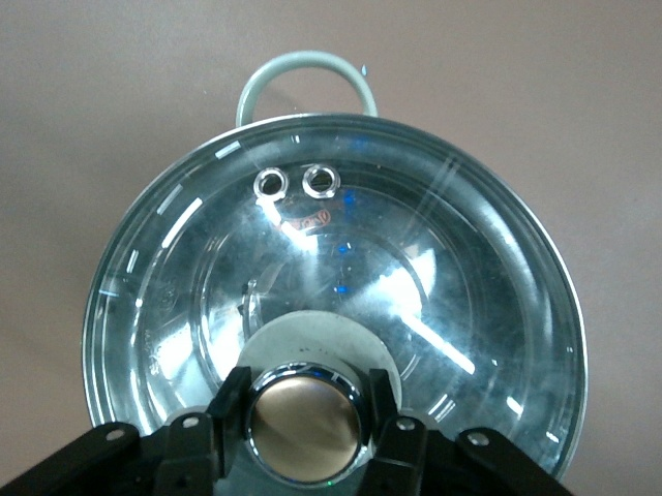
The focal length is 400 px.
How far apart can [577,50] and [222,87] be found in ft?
0.90

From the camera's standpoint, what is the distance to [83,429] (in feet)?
1.14

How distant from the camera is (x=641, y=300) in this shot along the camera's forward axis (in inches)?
12.61

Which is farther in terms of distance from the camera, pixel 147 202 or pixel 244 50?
pixel 244 50

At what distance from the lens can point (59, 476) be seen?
9.1 cm

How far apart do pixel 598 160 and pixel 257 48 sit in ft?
0.92

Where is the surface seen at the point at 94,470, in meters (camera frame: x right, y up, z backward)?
(-0.057, -0.052, -0.095)

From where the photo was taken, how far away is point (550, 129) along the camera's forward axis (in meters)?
0.31

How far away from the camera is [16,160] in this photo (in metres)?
0.33

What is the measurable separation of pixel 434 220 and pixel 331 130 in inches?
2.70

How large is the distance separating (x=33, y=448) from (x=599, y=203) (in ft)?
1.71

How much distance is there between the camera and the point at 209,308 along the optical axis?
221mm

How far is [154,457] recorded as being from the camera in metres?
0.11

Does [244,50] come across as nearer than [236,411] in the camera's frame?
No

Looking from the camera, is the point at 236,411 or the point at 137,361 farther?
the point at 137,361

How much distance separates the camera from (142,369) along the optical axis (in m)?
0.21

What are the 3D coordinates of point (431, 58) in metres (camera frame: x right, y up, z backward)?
(0.075, 0.150, -0.307)
